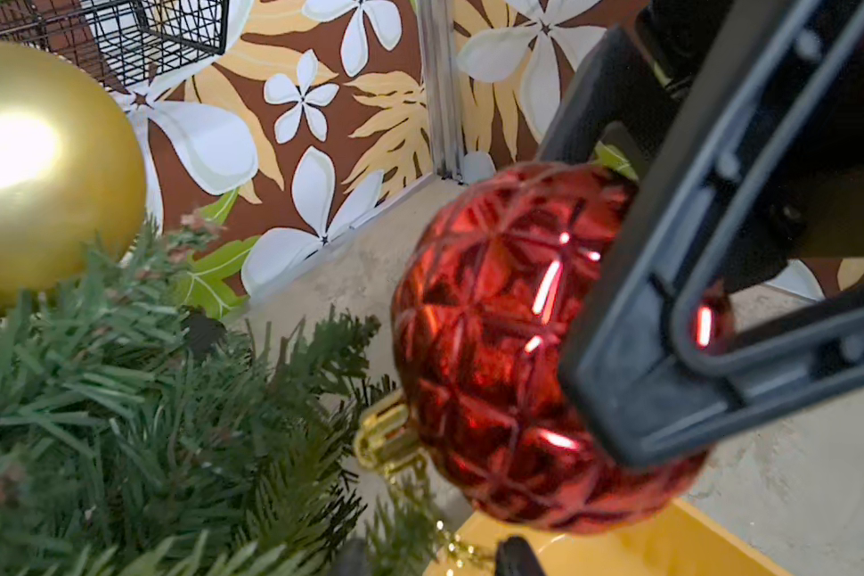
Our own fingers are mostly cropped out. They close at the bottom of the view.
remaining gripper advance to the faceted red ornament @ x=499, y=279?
0.3 inches.
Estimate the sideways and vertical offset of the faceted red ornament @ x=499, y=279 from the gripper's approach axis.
Right: 0.4 inches, then up: 1.8 inches.
